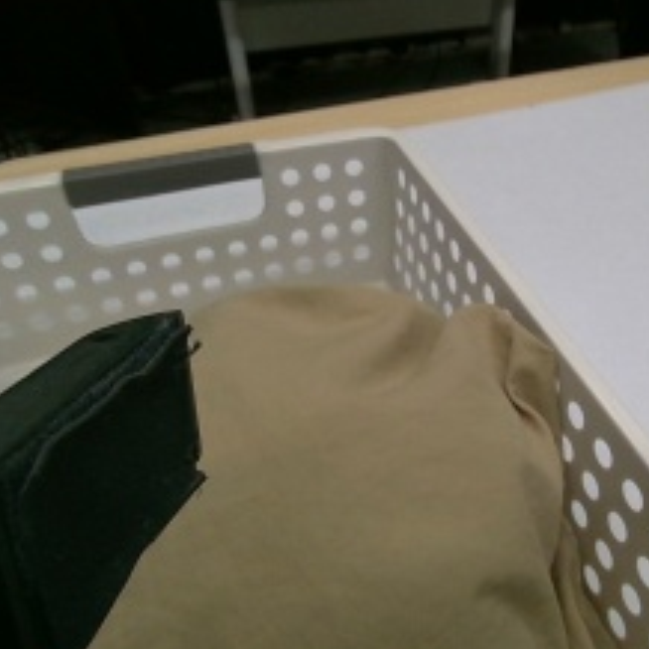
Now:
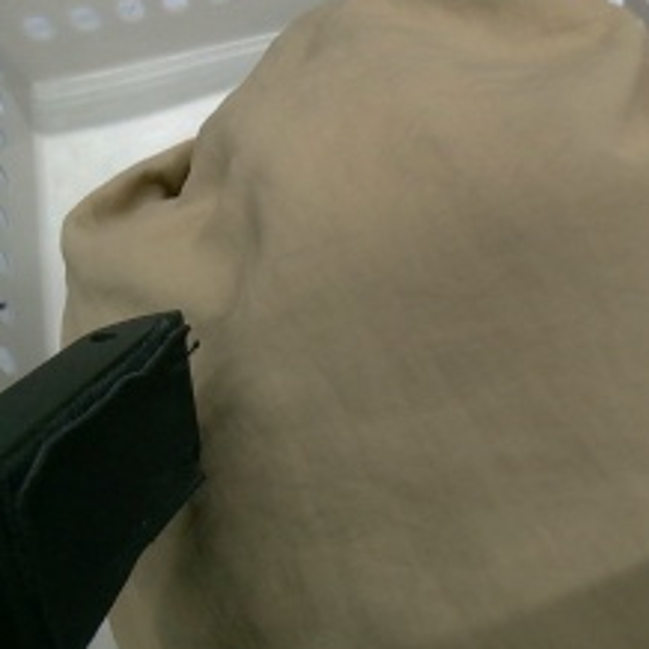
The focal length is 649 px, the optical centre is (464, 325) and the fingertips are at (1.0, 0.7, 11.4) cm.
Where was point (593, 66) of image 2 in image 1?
[366, 337]
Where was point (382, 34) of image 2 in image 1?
[233, 322]
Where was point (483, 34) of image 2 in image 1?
[305, 319]
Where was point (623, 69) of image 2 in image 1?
[380, 337]
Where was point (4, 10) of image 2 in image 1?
out of view
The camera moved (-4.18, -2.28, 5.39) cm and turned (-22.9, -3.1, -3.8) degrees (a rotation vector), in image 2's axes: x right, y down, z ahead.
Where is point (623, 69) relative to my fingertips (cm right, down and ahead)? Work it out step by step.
In image 1: (380, 337)
Lens distortion: small
Corrected for the turn = (380, 337) rotated by (22.9, 3.1, 3.8) degrees = (419, 61)
Parallax in x = 419 - 623 = -204 px
Pixels from centre = 419 - 464 = -45 px
Depth = (focal length · move right - pixels from centre · move ahead) / parallax = (649 · (-4.18) - (-45) · 5.39) / (-204) = (-2712.82 - (-242.55)) / (-204) = -2470.27 / (-204) = 12.1 cm
Right of the camera = (x - centre x) · depth / focal length = (623 - 464) · 12.1 / 649 = 3.0 cm
Down from the camera = (y - centre y) · depth / focal length = (69 - 325) · 12.1 / 649 = -4.8 cm
Offset = (right, down, depth) - fingertips = (3.0, -4.8, 12.1) - (1.0, 0.7, 11.4) = (2.0, -5.5, 0.7) cm
Between the fingers? no
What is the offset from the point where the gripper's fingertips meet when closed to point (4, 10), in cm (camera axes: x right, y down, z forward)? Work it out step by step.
In image 1: out of view, so can't triangulate
Depth ≈ 20.2 cm
Right of the camera ≈ -14.5 cm
Down from the camera ≈ -9.9 cm
Offset = (right, down, depth) - fingertips = (-14.5, -9.9, 20.2) - (1.0, 0.7, 11.4) = (-15.5, -10.6, 8.8) cm
Between the fingers? no
